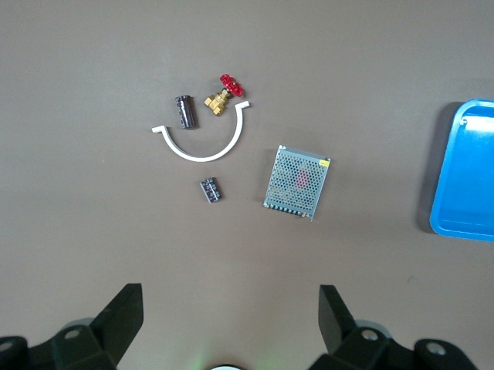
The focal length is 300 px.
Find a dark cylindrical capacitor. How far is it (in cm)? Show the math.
Position in the image: (184, 102)
Edges: (182, 96), (188, 128)
Size in pixels = √((188 - 182)² + (128 - 96)²) = 33 px
Real size ≈ 6.1 cm
Depth = focal length × real size / size in pixels = 300 × 6.1 / 33 = 55.5 cm
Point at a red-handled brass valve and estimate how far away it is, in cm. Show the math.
Position in the image: (214, 102)
Edges: (210, 107), (235, 81)
Size in pixels = √((235 - 210)² + (107 - 81)²) = 36 px
Real size ≈ 6.9 cm
Depth = focal length × real size / size in pixels = 300 × 6.9 / 36 = 57.5 cm
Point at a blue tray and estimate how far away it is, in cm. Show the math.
Position in the image: (461, 213)
Edges: (461, 105), (461, 237)
Size in pixels = 237 - 105 = 132 px
Real size ≈ 25.5 cm
Depth = focal length × real size / size in pixels = 300 × 25.5 / 132 = 58.0 cm
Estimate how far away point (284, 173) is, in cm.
58.5
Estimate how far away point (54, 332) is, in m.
0.717
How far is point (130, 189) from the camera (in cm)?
64.0
